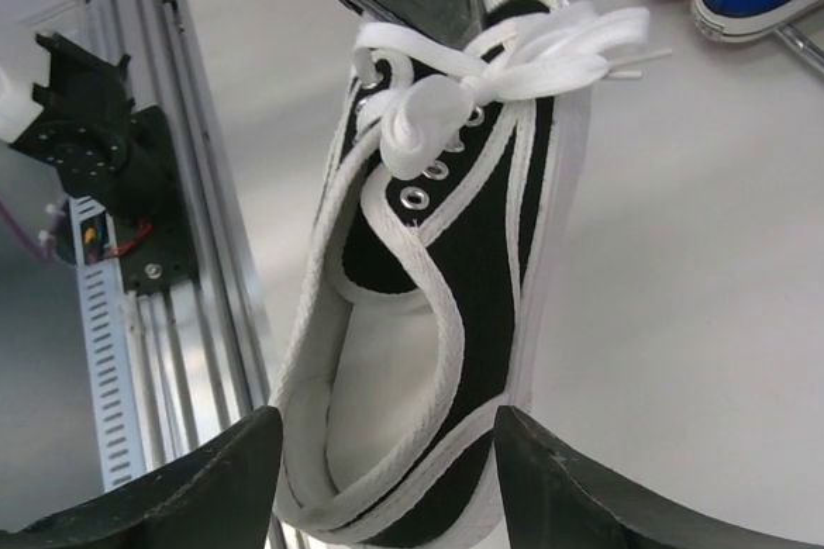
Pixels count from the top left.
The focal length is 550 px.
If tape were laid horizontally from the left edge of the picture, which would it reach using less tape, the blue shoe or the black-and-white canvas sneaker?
the black-and-white canvas sneaker
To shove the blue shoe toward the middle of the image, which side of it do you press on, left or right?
right
